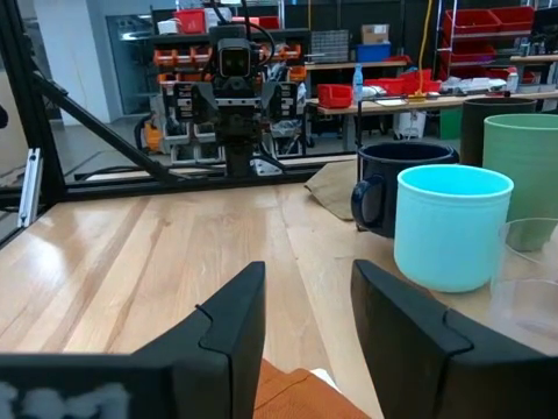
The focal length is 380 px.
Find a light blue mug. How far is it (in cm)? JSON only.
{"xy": [457, 260], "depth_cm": 29.0}
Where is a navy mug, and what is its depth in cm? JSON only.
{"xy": [374, 197], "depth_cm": 40.0}
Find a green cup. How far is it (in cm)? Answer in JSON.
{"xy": [537, 143], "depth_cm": 32.0}
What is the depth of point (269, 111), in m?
0.557
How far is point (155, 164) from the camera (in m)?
0.718
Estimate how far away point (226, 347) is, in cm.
6.0
